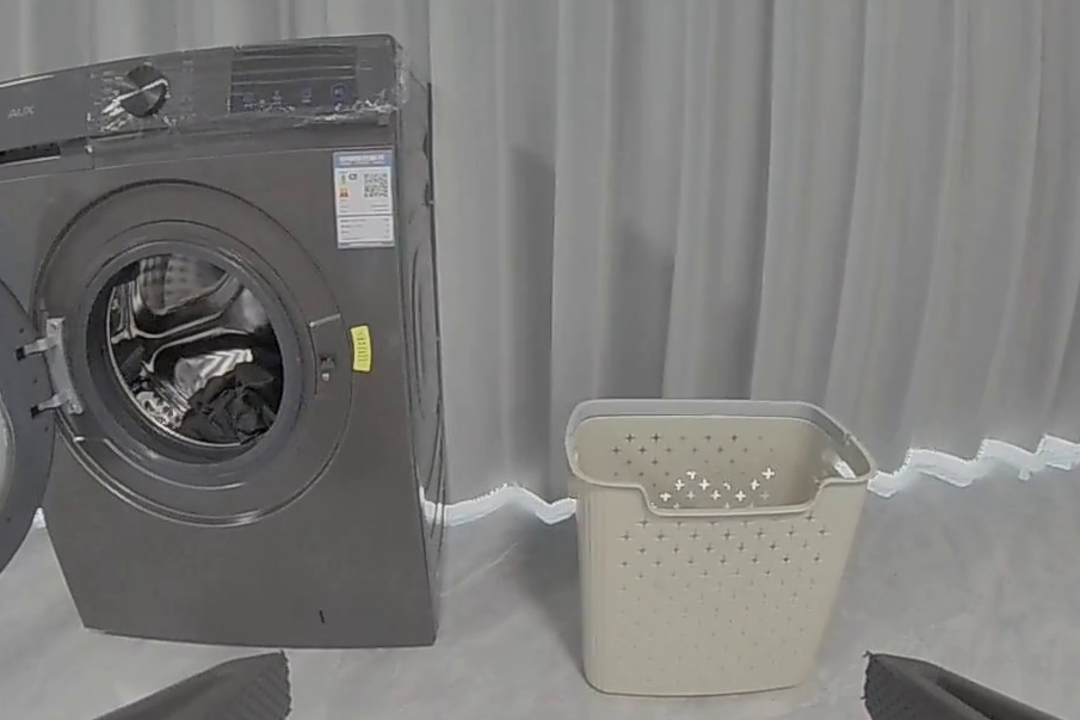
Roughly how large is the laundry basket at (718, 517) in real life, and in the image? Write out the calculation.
Real size: about 41.8 cm
Edges: (718, 401), (718, 693)
Size in the image = 693 - 401 = 292 px
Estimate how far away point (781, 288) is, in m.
1.179
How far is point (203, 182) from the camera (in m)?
0.644
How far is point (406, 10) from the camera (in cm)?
99.6
